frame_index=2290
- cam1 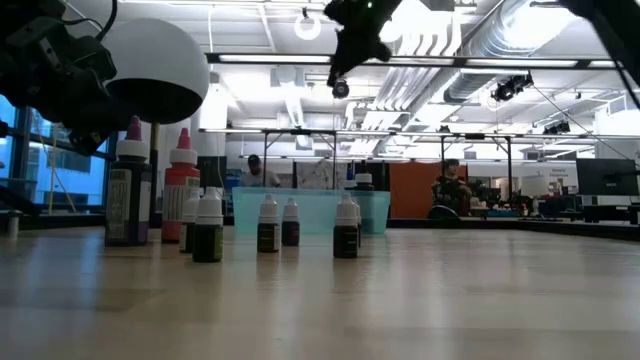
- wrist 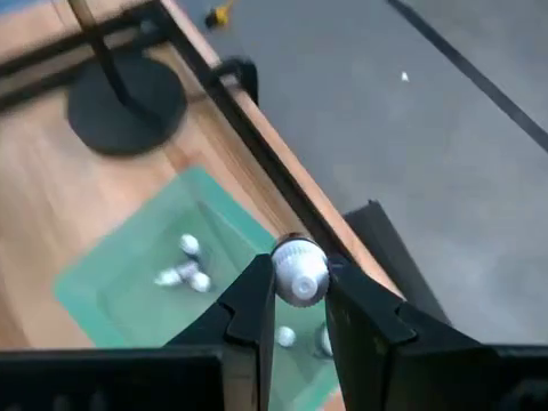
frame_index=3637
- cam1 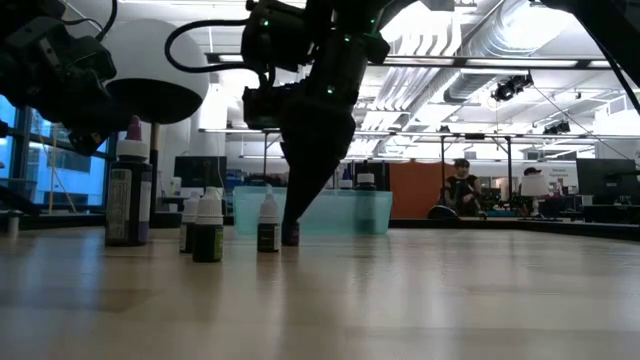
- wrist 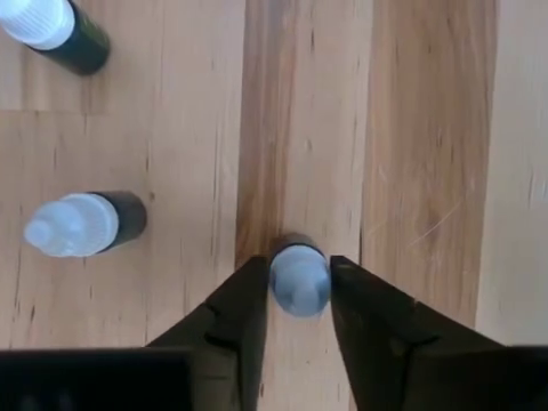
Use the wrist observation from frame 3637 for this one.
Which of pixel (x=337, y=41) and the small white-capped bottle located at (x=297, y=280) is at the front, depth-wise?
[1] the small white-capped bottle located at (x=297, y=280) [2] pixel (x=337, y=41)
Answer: [1]
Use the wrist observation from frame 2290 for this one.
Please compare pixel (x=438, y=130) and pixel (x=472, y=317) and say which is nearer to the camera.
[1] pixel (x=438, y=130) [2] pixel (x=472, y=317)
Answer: [2]
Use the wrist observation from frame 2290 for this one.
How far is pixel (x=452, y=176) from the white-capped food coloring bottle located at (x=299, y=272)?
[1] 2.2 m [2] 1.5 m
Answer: [2]
